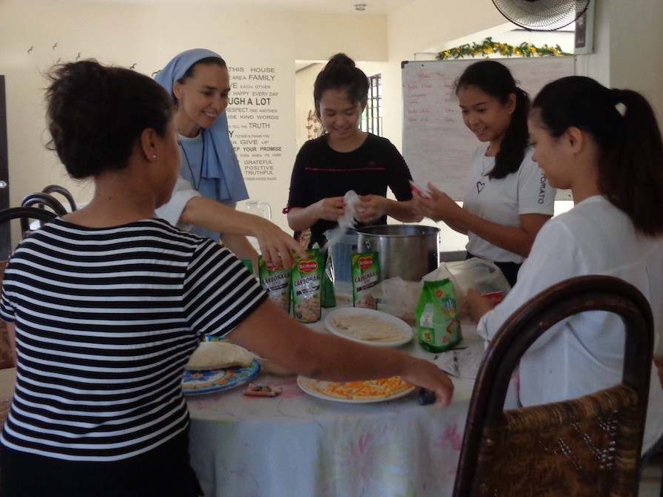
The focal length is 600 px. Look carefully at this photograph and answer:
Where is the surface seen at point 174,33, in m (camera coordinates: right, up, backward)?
(-1.59, 2.18, -6.13)

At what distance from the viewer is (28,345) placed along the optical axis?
975 millimetres

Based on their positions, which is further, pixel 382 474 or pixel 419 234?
pixel 419 234

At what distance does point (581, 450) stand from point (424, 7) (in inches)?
229

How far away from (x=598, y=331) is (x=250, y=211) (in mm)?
4863

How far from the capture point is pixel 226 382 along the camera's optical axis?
48.0 inches

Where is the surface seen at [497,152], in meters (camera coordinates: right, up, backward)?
(0.57, 0.33, -2.08)

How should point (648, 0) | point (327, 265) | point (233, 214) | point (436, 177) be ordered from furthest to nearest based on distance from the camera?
point (436, 177), point (648, 0), point (327, 265), point (233, 214)

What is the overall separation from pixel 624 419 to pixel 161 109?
844 mm

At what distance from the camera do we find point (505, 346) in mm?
720

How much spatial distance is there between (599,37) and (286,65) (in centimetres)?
433

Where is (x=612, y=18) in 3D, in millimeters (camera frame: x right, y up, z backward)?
(1206, 988, -2566)

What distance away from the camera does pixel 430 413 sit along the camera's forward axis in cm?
111

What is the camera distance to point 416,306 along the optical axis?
1492 millimetres

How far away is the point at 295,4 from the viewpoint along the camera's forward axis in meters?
6.19

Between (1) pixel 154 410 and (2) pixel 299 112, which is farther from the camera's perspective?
(2) pixel 299 112

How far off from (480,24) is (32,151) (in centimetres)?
425

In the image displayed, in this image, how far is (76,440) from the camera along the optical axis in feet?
3.10

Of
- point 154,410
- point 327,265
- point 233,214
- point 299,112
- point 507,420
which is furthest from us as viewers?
point 299,112

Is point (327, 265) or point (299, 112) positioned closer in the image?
point (327, 265)

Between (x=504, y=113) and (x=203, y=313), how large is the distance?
4.86 feet

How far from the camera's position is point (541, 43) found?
5.38 meters

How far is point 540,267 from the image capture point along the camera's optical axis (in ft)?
3.68
